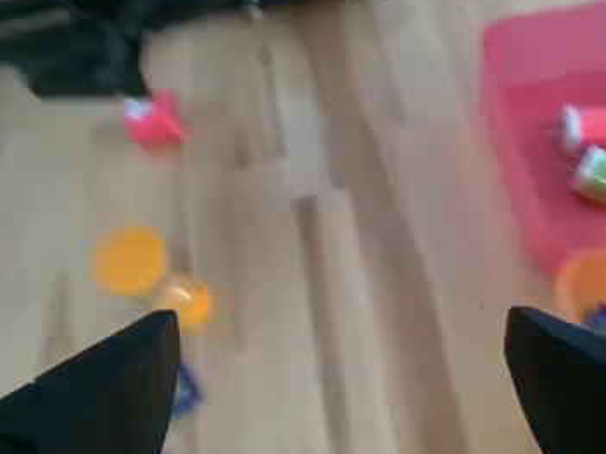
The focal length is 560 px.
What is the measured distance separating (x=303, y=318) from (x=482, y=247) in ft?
0.461

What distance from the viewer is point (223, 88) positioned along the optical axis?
0.506 metres

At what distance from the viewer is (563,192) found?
0.416m

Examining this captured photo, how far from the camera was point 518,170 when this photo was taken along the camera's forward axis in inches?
14.58

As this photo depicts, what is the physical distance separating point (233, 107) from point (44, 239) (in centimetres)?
19.6

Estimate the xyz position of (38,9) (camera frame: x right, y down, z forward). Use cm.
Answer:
(-26.7, -22.0, 56.2)

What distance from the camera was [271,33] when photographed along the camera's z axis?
0.524 m

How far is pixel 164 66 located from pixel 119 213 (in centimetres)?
15.4

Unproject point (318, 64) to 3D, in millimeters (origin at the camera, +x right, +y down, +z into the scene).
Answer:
(14, -145, 501)

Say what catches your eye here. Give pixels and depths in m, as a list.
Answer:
- pink tray (523, 197): 0.377 m
- orange tray (601, 275): 0.356 m

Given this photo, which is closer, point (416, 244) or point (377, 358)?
point (377, 358)

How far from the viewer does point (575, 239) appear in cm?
39.9

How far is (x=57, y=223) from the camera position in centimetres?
47.1

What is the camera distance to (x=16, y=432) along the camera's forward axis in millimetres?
60

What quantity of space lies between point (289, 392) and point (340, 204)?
148mm

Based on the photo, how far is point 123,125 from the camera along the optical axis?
50.6 centimetres

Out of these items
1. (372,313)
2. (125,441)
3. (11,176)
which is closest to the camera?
(125,441)

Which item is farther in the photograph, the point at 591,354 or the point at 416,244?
the point at 416,244
